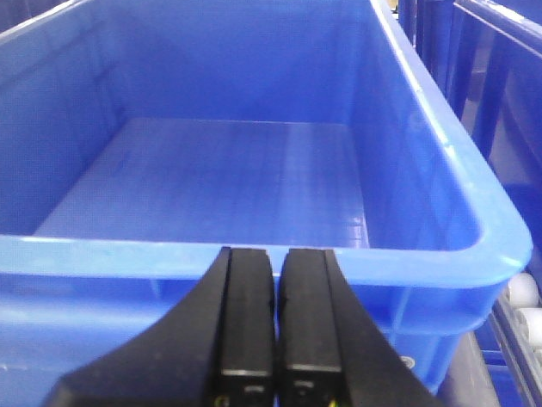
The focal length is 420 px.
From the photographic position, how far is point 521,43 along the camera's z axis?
33.2cm

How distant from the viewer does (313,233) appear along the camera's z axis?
1.235 ft

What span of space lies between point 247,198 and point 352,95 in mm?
187

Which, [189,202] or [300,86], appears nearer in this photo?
[189,202]

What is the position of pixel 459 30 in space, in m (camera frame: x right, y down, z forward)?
(0.207, -0.190, 0.466)

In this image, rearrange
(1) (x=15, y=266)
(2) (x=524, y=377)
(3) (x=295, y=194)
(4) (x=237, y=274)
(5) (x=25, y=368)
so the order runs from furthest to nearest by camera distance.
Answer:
(3) (x=295, y=194) → (2) (x=524, y=377) → (5) (x=25, y=368) → (1) (x=15, y=266) → (4) (x=237, y=274)

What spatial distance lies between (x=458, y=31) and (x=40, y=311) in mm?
488

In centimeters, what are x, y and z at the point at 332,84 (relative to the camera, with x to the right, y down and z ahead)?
(7.3, -14.1, 49.9)

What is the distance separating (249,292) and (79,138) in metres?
0.384

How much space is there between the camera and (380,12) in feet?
1.249

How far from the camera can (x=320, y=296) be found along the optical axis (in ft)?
0.315

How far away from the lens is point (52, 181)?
38.3cm

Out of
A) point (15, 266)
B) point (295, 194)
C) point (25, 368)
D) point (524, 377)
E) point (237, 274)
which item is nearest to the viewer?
point (237, 274)

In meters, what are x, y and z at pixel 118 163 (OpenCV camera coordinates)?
(-0.166, -0.044, 0.458)

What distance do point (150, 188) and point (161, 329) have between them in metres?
0.363

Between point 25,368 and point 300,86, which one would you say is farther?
point 300,86

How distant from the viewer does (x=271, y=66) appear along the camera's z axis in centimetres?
49.1

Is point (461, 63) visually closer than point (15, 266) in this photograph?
No

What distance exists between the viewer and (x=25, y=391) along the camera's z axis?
0.657ft

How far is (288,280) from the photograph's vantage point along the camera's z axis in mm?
101

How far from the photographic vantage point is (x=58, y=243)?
14.6 cm

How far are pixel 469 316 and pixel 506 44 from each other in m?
0.297

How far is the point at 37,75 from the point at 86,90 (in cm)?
8.4
